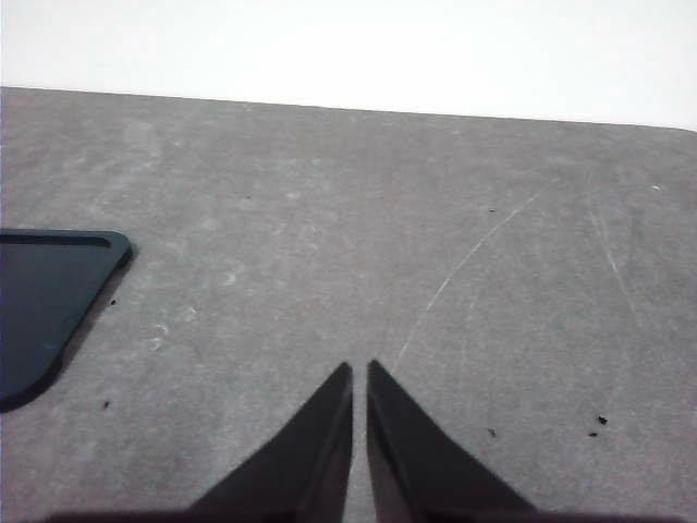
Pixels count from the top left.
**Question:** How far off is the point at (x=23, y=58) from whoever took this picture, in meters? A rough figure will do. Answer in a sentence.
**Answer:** The depth of the point at (x=23, y=58) is 0.66 meters.

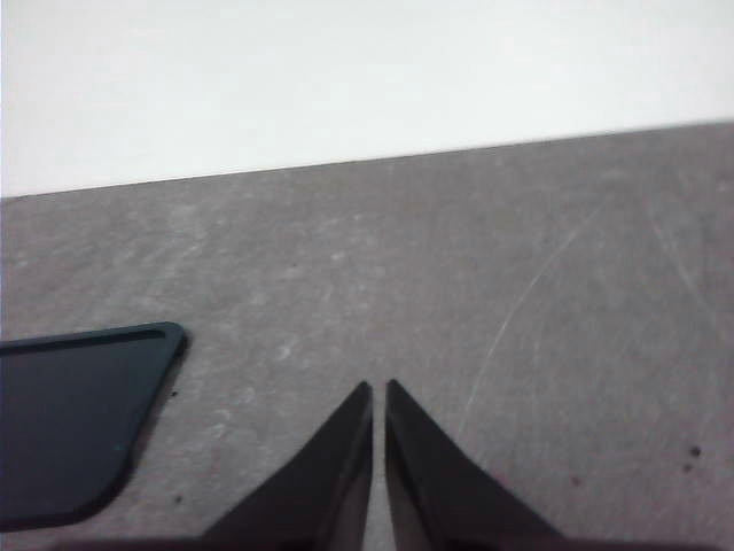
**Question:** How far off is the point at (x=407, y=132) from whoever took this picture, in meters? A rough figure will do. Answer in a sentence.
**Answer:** The depth of the point at (x=407, y=132) is 0.71 meters.

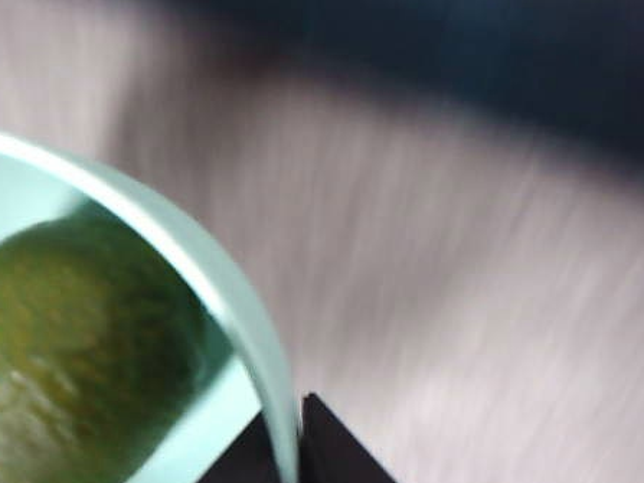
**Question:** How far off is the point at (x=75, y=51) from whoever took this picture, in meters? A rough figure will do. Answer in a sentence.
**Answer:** The depth of the point at (x=75, y=51) is 0.19 meters.

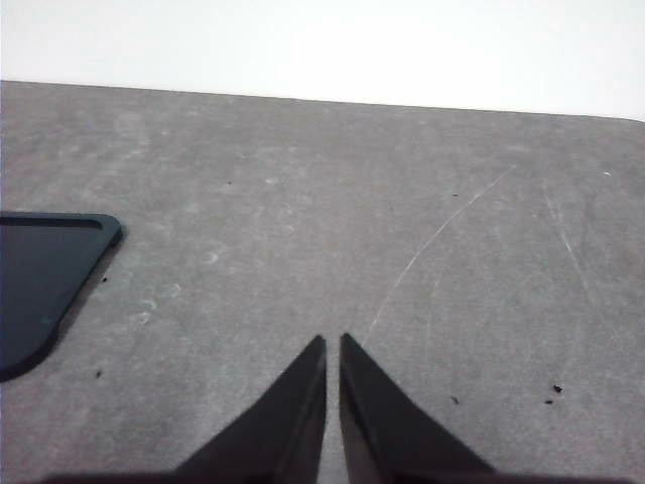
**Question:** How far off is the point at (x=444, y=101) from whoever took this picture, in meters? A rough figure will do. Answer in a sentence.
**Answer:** The depth of the point at (x=444, y=101) is 0.71 meters.

